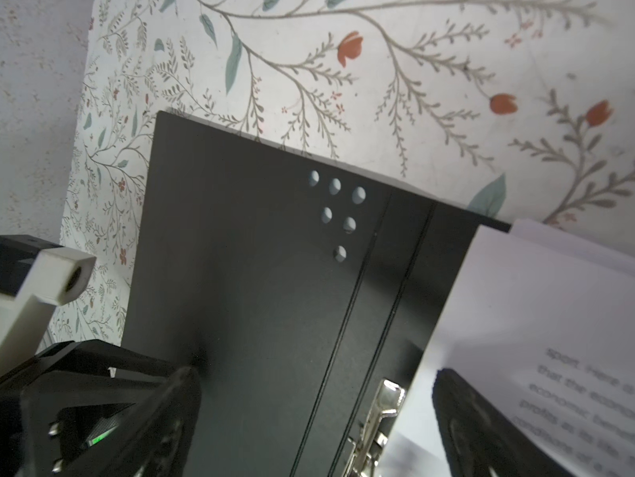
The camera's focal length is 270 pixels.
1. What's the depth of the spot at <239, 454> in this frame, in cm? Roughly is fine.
~19 cm
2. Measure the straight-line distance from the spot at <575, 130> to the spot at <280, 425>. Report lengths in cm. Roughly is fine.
~19 cm
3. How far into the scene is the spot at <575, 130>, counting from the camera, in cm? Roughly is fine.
~9 cm
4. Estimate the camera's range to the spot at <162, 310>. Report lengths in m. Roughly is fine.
~0.24 m
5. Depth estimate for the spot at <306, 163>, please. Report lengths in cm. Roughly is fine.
~15 cm
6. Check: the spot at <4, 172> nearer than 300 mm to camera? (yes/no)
No
